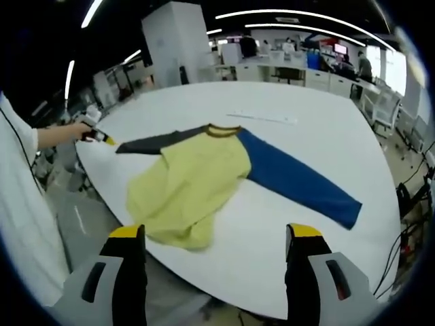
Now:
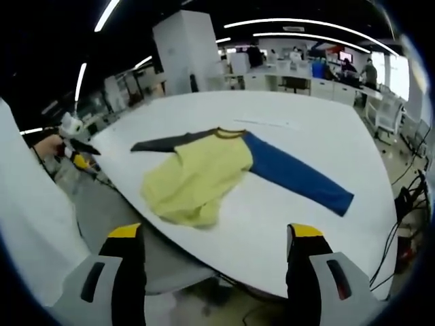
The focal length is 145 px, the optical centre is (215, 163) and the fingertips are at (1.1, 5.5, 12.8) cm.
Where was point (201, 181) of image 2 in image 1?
[192, 191]
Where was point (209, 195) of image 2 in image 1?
[200, 212]
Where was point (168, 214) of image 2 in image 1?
[155, 233]
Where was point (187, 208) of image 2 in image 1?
[177, 228]
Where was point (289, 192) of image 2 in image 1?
[292, 203]
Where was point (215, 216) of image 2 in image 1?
[209, 237]
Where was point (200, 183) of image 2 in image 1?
[190, 194]
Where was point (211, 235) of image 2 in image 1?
[204, 257]
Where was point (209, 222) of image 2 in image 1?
[201, 245]
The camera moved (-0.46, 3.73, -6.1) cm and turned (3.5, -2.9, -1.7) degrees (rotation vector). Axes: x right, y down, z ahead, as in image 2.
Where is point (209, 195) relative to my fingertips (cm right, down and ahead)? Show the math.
Match in image 1: (200, 212)
Lens distortion: small
With the camera's turn undone = (200, 212) rotated by (-3.5, 2.9, 1.7) degrees = (206, 221)
Shift in y = 221 - 195 = 26 px
Pixels from centre = 221 - 163 = 58 px
Depth = (focal length · move down - pixels from centre · move ahead) / shift = (145 · 3.73 - 58 · (-6.1)) / 26 = (540.85 - (-353.8)) / 26 = 894.65 / 26 = 34.4 cm
Right of the camera ≈ -1.5 cm
Down from the camera ≈ 7.9 cm
From the fingertips = (right, down, depth) - fingertips = (-1.5, 7.9, 34.4) - (1.1, 5.5, 12.8) = (-2.6, 2.4, 21.6) cm
Between the fingers? no
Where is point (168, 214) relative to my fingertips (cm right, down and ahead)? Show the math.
Match in image 1: (155, 233)
Lens distortion: too large to triangulate
Depth by eye ≈ 33.2 cm
Right of the camera ≈ -11.7 cm
Down from the camera ≈ 12.7 cm
From the fingertips = (right, down, depth) - fingertips = (-11.7, 12.7, 33.2) - (1.1, 5.5, 12.8) = (-12.8, 7.2, 20.4) cm
Between the fingers? no
